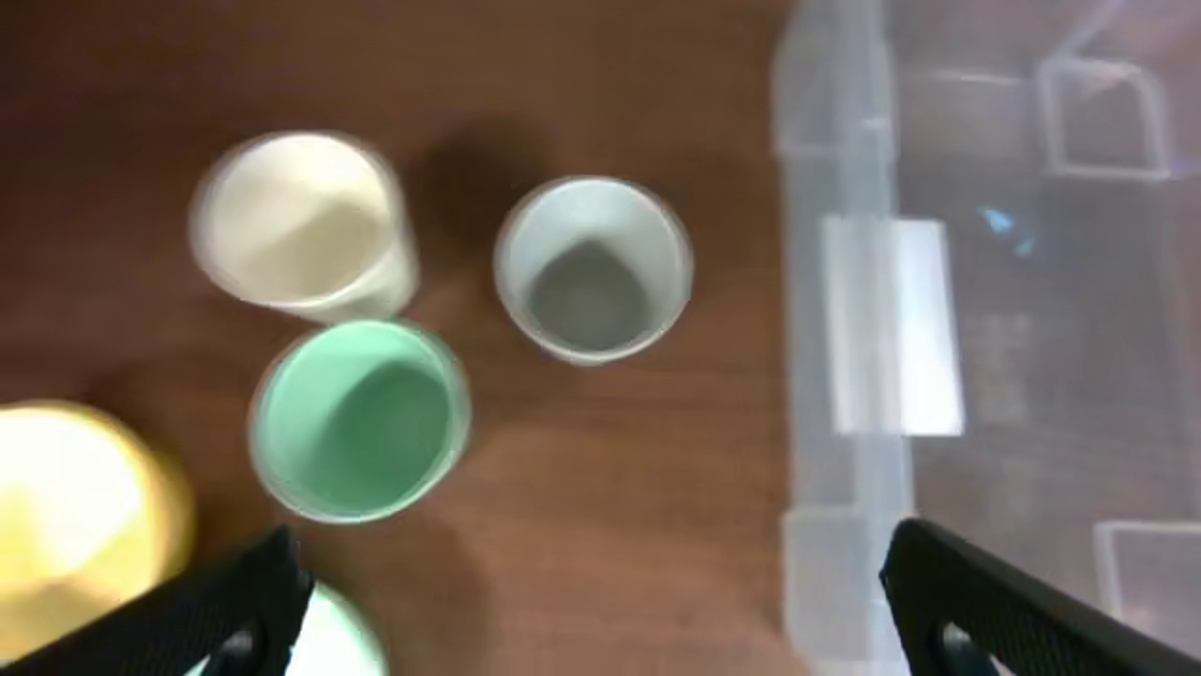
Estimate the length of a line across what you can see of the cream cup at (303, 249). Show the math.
Actual size ≈ 7.9 cm
Endpoints: (303, 132), (303, 318)
Apparent size = 318 - 132 = 186 px
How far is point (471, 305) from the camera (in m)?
0.334
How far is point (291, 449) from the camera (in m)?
0.246
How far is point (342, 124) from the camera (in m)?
0.353
